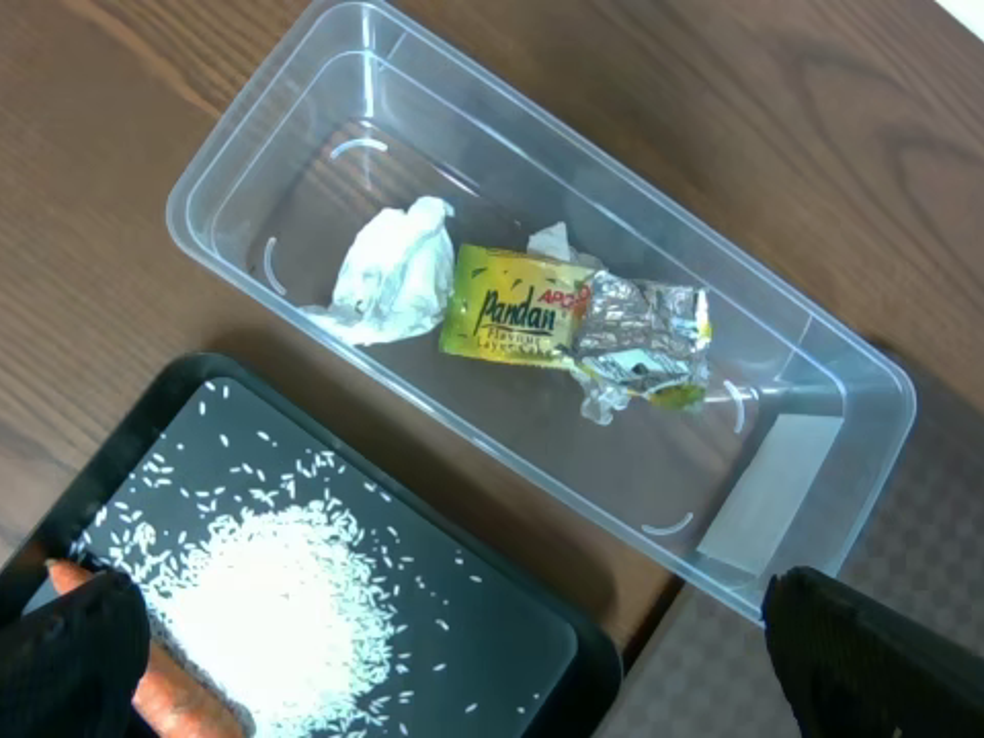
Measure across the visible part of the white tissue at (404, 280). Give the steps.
True size ≈ 5.6 cm
Edge pixels: (354, 242), (444, 310)
Size in pixels = √((444 − 354)² + (310 − 242)²) = 113 px
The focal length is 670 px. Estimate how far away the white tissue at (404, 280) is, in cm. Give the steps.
Distance from the camera = focal length × true size ÷ size in pixels = 670 × 5.6 ÷ 113 = 33.2 cm
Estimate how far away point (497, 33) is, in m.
0.39
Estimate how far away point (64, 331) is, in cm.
33.9
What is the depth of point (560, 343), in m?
0.33
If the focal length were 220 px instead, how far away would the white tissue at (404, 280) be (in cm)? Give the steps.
Distance from the camera = focal length × true size ÷ size in pixels = 220 × 5.6 ÷ 113 = 10.9 cm
